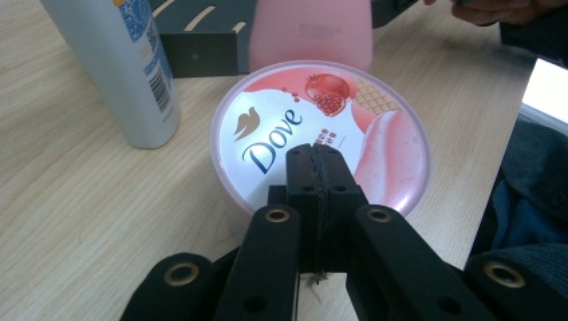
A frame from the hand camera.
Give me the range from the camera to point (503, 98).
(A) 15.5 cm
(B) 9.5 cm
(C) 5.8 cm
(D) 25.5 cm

D

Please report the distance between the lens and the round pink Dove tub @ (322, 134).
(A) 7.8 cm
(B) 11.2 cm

B

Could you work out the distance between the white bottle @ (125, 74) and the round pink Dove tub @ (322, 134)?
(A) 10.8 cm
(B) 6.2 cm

A

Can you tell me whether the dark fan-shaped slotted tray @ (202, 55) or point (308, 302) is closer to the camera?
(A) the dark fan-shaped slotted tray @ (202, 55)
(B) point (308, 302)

B

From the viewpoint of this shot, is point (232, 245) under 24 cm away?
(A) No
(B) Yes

B

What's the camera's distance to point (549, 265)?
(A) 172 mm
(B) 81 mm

A

